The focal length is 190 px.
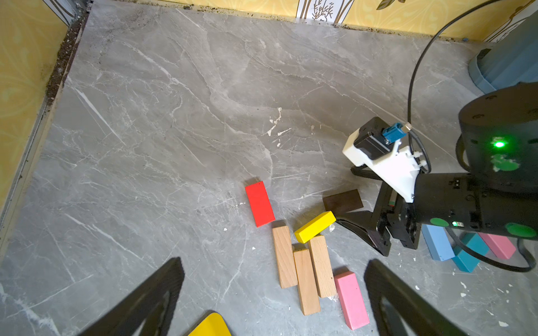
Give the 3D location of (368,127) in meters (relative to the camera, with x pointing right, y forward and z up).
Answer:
(0.109, 0.207, 0.036)

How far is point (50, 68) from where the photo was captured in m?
0.355

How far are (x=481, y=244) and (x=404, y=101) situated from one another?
27.5cm

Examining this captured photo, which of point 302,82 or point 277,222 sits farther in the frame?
point 302,82

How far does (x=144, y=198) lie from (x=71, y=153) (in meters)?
0.129

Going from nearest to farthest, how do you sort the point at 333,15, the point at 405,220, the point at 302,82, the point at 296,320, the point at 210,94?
the point at 405,220
the point at 296,320
the point at 210,94
the point at 302,82
the point at 333,15

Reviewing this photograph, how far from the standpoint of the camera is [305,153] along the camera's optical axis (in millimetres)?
338

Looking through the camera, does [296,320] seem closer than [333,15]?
Yes

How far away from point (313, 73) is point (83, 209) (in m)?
0.448

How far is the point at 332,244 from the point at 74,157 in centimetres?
41.6

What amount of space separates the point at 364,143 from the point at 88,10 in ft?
1.829

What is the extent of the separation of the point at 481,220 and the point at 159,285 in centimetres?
25.9

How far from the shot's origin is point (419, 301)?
0.067 metres

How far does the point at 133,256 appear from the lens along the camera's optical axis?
10.13 inches

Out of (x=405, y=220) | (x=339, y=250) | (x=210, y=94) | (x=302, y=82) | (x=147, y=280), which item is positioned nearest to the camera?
(x=147, y=280)

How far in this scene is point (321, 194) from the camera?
1.049 feet

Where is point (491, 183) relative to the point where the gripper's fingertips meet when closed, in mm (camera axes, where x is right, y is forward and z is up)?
(183, 60, 34)

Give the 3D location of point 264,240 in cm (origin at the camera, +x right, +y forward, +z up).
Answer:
(-1.0, 28.6, -11.1)

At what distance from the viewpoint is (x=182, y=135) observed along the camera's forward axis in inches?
12.47

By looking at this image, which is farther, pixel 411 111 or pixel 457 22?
pixel 457 22

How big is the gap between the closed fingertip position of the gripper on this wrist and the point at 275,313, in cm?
22.0

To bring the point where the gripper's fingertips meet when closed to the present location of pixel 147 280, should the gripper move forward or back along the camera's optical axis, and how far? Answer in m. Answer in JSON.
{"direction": "back", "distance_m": 0.017}

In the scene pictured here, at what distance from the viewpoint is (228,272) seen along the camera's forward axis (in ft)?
0.875

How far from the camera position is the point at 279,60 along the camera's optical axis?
0.394 metres

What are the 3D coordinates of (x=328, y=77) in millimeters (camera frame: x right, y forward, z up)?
(121, 397, 167)

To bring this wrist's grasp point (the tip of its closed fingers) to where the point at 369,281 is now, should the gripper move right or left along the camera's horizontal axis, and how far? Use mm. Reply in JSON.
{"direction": "right", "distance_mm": 48}

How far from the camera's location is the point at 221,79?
360 millimetres
